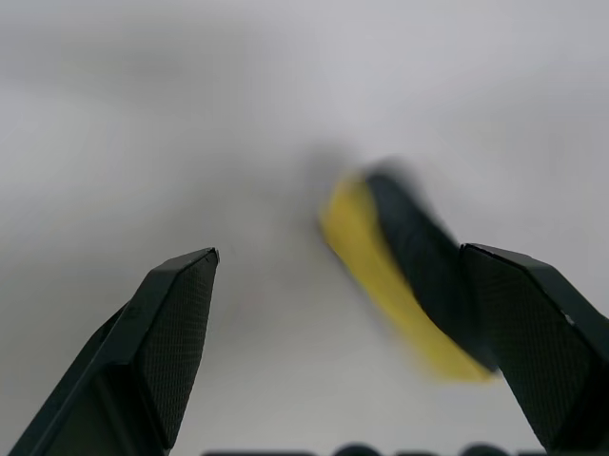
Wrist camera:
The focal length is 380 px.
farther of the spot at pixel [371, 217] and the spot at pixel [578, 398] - The spot at pixel [371, 217].
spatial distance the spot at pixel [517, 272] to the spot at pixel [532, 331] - 0.5 inches.
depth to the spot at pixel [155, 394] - 2.5 inches.
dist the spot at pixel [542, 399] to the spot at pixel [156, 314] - 2.9 inches.
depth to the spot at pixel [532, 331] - 2.9 inches.
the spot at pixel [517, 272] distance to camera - 3.0 inches.
